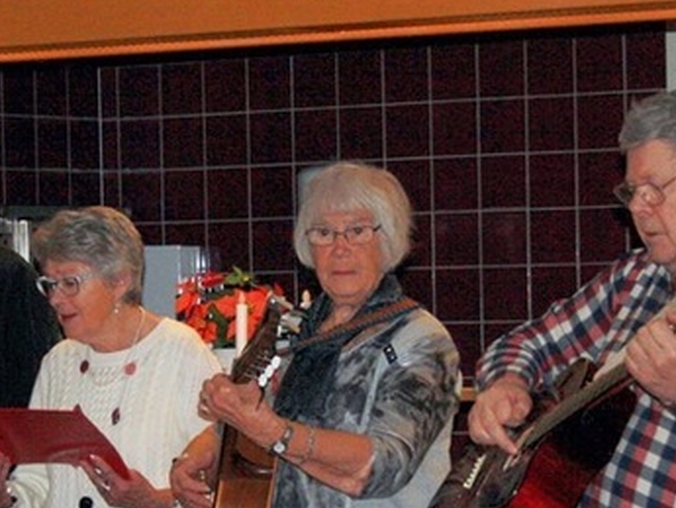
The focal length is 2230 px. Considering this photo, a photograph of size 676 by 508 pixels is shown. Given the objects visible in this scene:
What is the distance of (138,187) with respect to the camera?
25.5 ft

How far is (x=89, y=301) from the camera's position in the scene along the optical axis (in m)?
3.95

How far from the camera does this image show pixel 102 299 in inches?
156

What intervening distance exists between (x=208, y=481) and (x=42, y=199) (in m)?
3.89

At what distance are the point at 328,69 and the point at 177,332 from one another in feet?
11.7

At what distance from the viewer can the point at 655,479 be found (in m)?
3.15

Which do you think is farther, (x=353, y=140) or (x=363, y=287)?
(x=353, y=140)

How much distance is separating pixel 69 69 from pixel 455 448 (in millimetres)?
1875

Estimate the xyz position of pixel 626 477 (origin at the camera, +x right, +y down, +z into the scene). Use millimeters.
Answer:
(409, 318, 3181)

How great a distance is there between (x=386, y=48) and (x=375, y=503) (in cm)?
391

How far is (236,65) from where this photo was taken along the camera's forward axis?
7.64 meters

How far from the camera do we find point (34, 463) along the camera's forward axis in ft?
13.2

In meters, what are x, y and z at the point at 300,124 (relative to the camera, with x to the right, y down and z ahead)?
(-0.13, -0.44, 7.51)

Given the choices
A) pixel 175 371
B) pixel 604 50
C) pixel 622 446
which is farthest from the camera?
pixel 604 50

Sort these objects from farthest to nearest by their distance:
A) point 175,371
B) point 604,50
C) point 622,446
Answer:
1. point 604,50
2. point 175,371
3. point 622,446

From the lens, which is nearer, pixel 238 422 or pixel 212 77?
pixel 238 422

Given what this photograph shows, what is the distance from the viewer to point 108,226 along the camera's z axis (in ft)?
13.1

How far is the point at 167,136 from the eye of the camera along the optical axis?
7747 millimetres

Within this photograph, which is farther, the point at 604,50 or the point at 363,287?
the point at 604,50

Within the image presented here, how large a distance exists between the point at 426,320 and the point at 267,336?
265 mm

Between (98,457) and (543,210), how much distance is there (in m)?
3.52

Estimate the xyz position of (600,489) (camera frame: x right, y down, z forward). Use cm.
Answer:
(38, 34, 321)

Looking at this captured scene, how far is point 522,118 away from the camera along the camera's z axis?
7.14 metres
